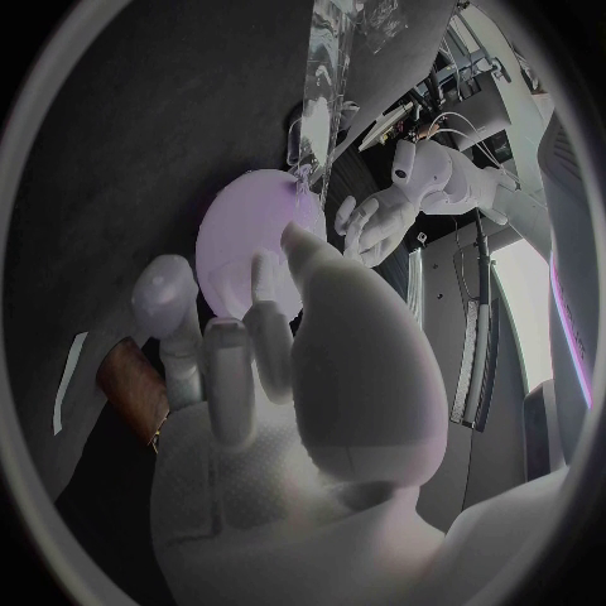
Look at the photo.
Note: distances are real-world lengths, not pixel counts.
distance between the spot at [155, 403] and the spot at [264, 184]	10.0 inches
distance between the spot at [274, 211] and the spot at [388, 269]	77.4 inches
distance between the spot at [285, 150] and the spot at [227, 208]	5.5 inches
the spot at [388, 269] camera distance	70.2 inches
lens-to-spot at [155, 403] distance	6.6 inches
